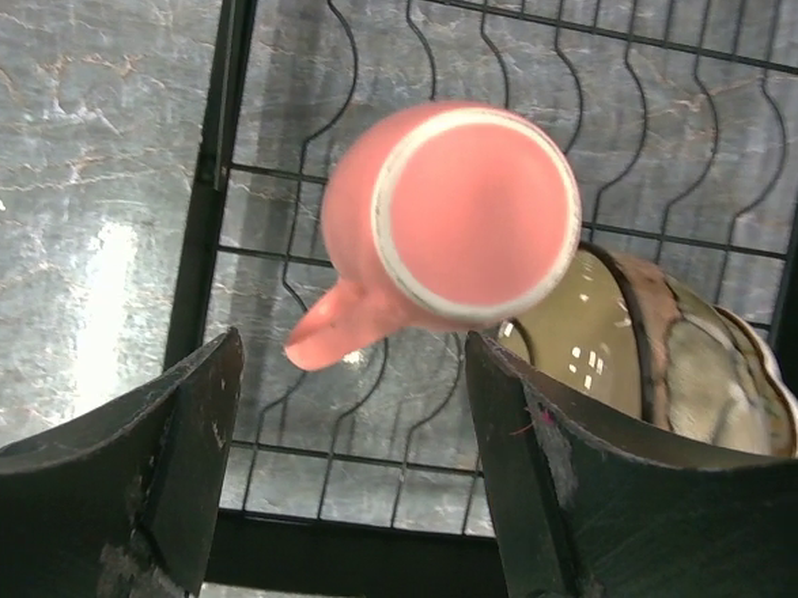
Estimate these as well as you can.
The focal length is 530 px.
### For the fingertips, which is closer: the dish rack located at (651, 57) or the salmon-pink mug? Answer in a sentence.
The salmon-pink mug is the closer one.

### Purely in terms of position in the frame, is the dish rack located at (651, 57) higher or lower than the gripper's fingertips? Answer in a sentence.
In the frame, the dish rack located at (651, 57) appears higher than the gripper's fingertips.

